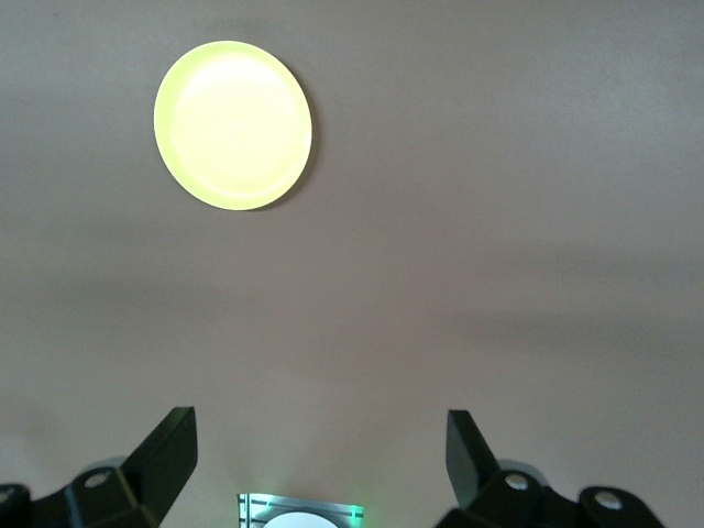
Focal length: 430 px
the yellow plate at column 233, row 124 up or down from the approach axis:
up
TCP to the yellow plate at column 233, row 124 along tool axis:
0.358 m
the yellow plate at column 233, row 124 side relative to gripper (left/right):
left
